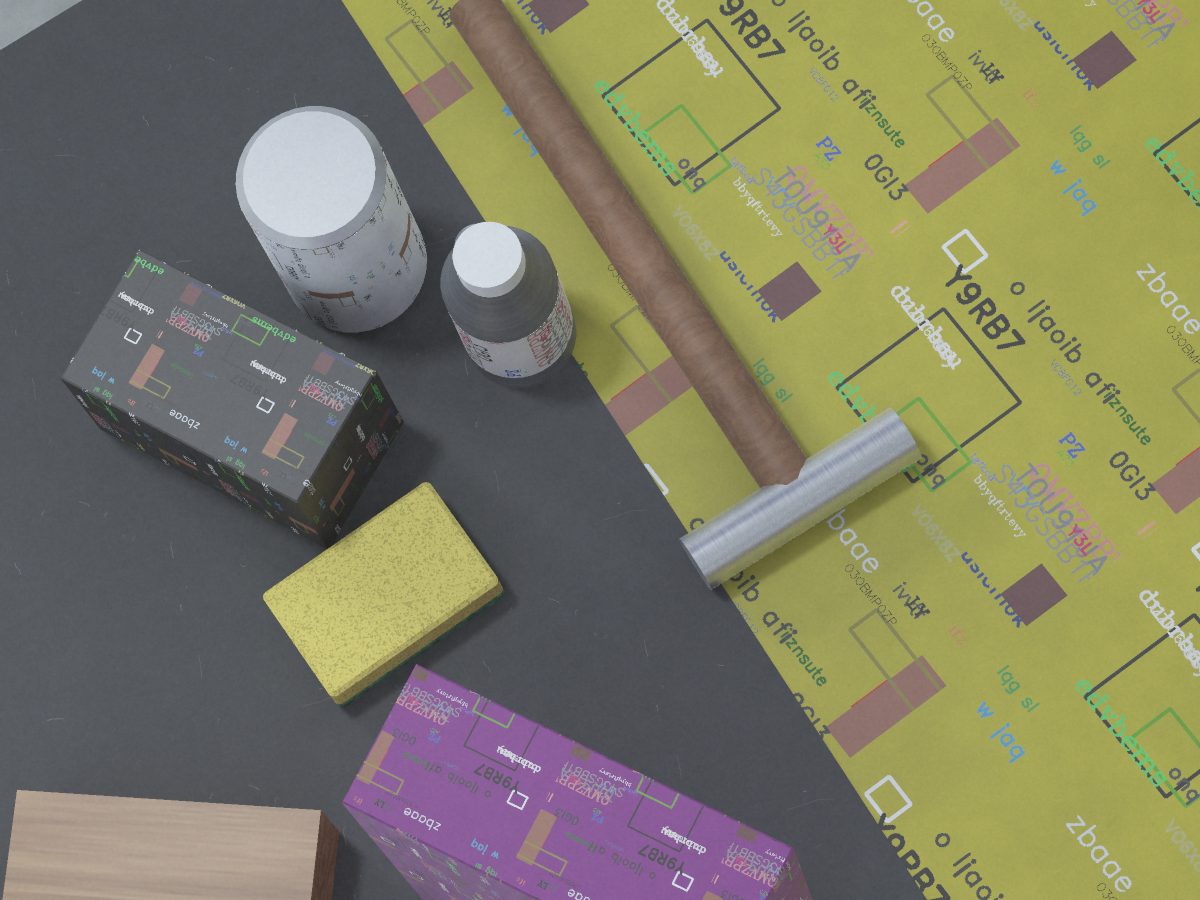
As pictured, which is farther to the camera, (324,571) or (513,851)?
(324,571)

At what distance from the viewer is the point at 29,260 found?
1.922 m

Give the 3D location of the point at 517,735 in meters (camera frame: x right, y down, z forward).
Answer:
(-0.032, 0.111, 1.606)

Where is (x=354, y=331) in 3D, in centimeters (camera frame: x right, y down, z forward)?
(-11.2, -5.4, 188.6)

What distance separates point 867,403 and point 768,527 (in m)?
0.081

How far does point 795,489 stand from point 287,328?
23.4 centimetres

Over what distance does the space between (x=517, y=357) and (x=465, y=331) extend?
0.103ft

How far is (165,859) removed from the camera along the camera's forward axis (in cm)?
178.4

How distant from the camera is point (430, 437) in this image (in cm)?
187.4

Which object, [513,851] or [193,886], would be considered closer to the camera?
[513,851]

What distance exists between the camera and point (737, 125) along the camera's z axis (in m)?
1.901

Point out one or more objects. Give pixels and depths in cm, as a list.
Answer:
- sponge (384, 594): 182.9 cm
- bottle (508, 305): 179.3 cm

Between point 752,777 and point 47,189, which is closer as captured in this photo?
point 752,777

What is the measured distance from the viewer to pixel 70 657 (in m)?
1.863

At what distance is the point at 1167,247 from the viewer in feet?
6.103

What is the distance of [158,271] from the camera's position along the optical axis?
1.829 metres

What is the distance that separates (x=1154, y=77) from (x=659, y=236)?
237 millimetres

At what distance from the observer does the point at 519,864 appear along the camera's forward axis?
159.1 centimetres
